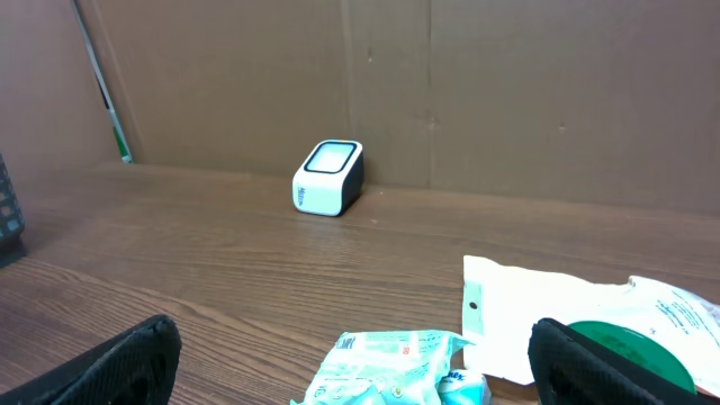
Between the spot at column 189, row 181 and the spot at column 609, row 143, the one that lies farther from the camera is the spot at column 189, row 181.
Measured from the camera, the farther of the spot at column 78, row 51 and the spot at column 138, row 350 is the spot at column 78, row 51.
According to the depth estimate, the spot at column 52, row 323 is thirty-nine centimetres from the camera.
